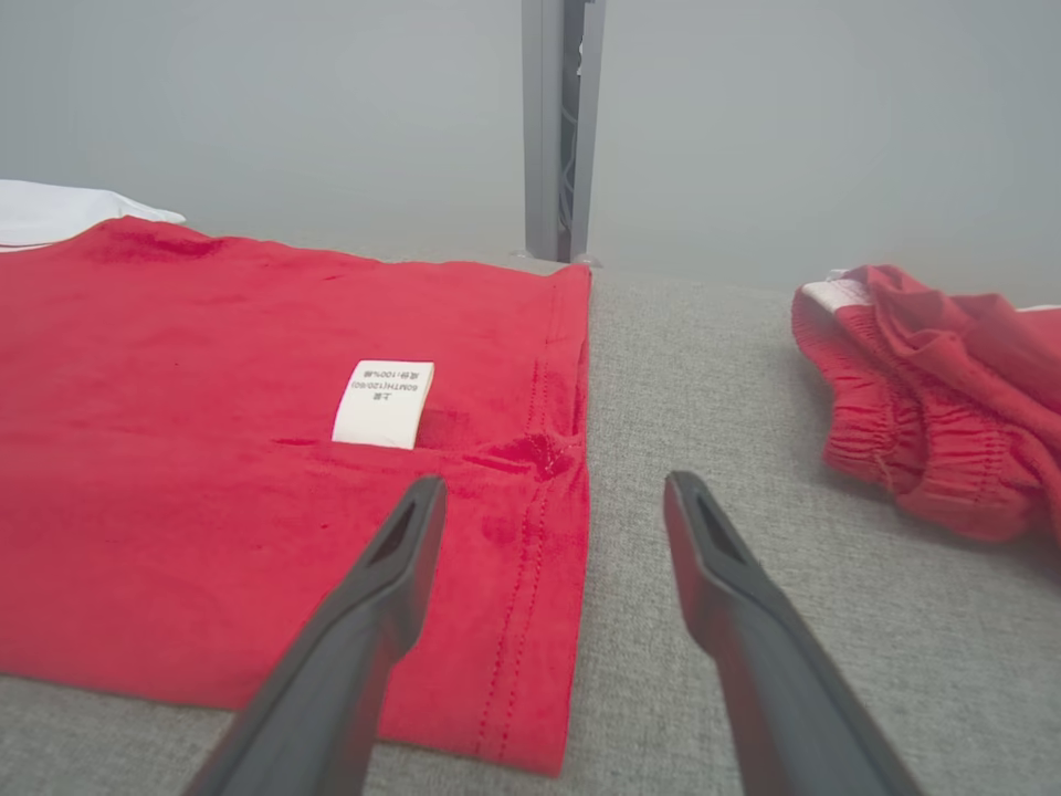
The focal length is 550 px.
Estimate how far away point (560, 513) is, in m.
0.155
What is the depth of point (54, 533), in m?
0.142
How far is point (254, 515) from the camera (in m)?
0.146
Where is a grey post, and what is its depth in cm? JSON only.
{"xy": [548, 123], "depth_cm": 53.7}
